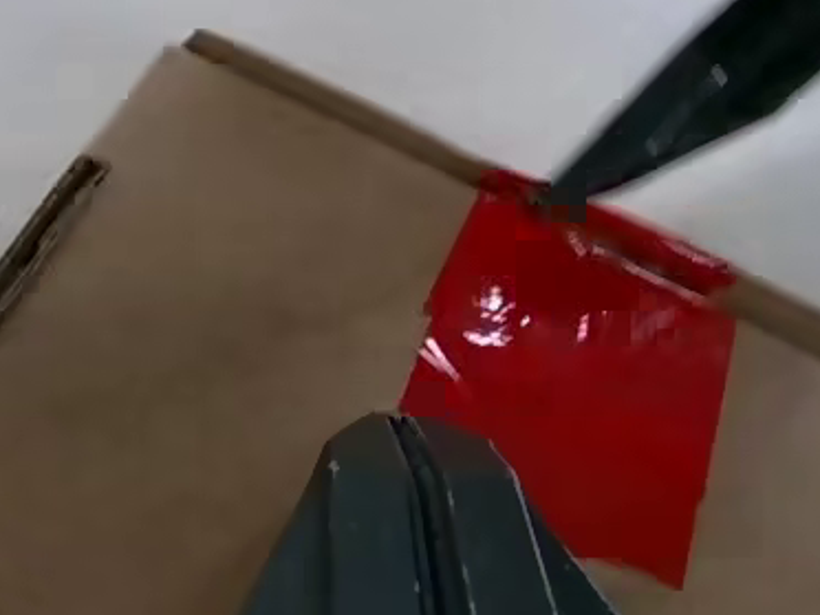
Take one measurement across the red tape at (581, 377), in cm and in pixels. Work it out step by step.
Physical size ≈ 4.6 cm
Edges: (430, 319), (718, 431)
Size in the image = √((718 - 430)² + (431 - 319)²) = 309 px
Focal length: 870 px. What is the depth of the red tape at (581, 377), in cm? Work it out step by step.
Depth = focal length · physical size / size in the image = 870 · 4.6 / 309 = 13.0 cm
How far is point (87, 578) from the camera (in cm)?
9.8
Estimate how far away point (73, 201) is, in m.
0.12
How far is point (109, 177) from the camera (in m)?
0.13
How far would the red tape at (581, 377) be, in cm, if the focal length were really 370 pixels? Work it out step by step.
Depth = focal length · physical size / size in the image = 370 · 4.6 / 309 = 5.5 cm
